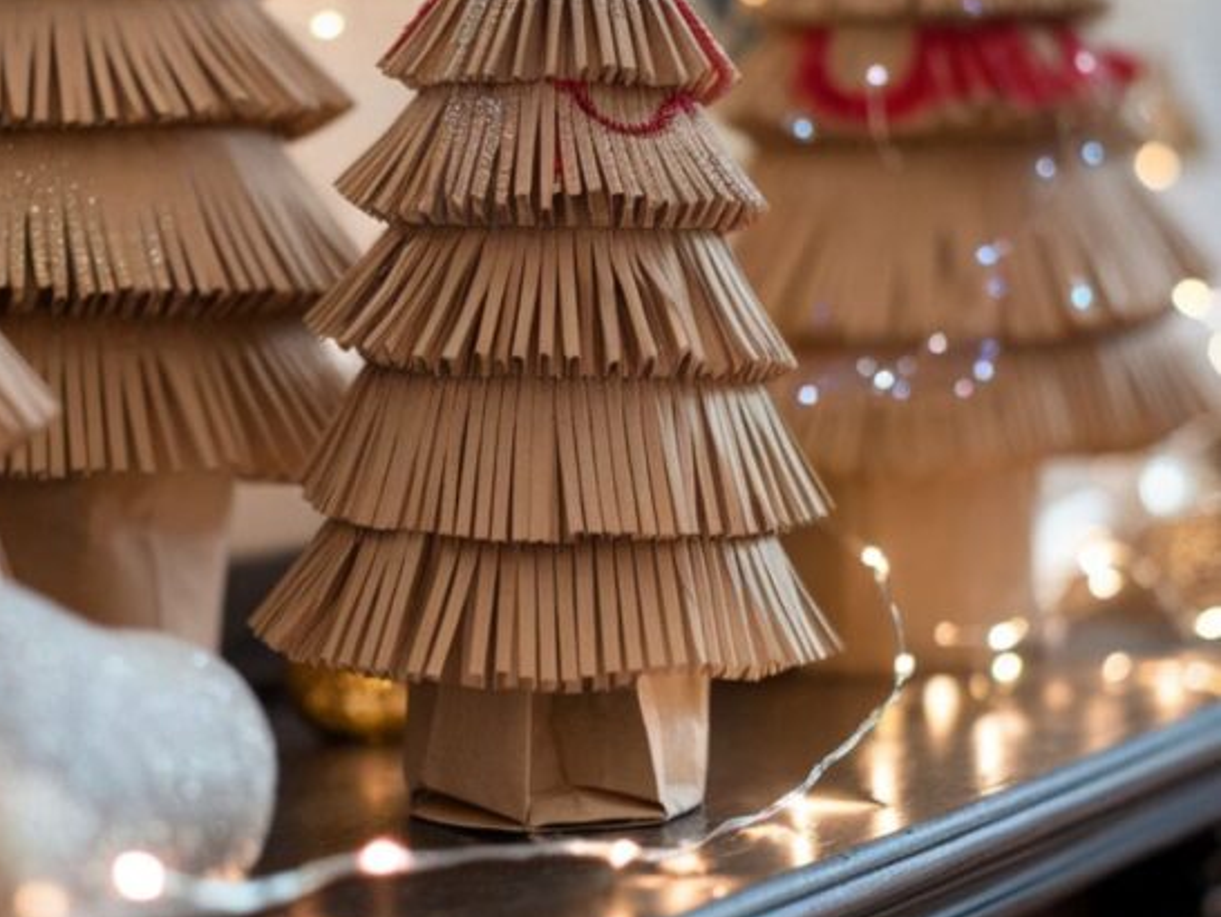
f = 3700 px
What distance is the layered paper tree at pixel (x=108, y=110) from the camera at? [inches] Just the number.
Answer:
36.7
Roughly how much farther back than the white glittered ornament at pixel (x=65, y=723) is the red fabric trim at pixel (x=962, y=70)? [inches] Just the number.
Answer:
13.6
Is the brown paper fringe layer at pixel (x=542, y=609) less than 20 inches out from the lens? Reply YES or NO.
Answer:
NO
Give me the range from the camera to the surface at (x=803, y=27). [inches] Just the number.
Answer:
45.8
How far is the surface at (x=909, y=106) from where the picture was taken? [inches] Just the number.
Answer:
44.5
What is the Euclidean distance between the brown paper fringe layer at pixel (x=542, y=609) and the red fabric trim at pixel (x=962, y=70)? [inches] Just the number.
Answer:
11.6
